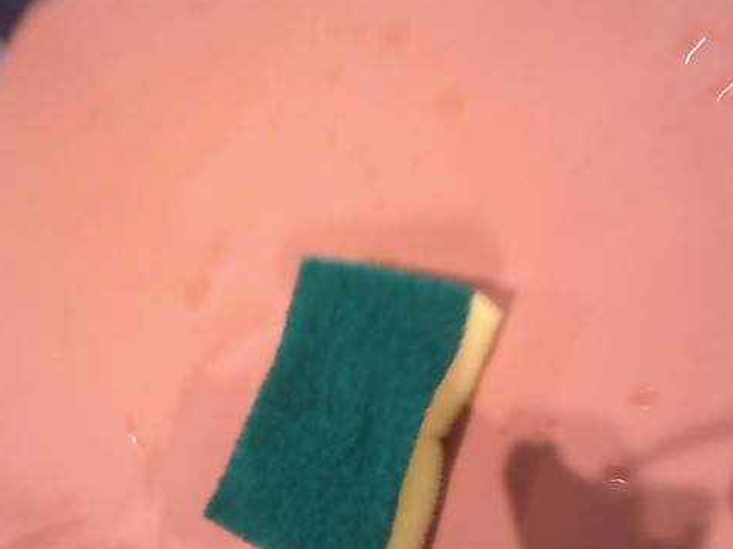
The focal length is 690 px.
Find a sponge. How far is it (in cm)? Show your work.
Location: (331, 480)
Endpoints: (257, 394), (443, 456)
Size in pixels = √((443 − 257)² + (456 − 394)²) = 196 px
True size ≈ 6.8 cm
Depth = focal length × true size / size in pixels = 690 × 6.8 / 196 = 23.9 cm
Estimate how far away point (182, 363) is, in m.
0.311
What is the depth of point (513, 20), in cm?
27.3
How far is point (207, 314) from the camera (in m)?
0.312
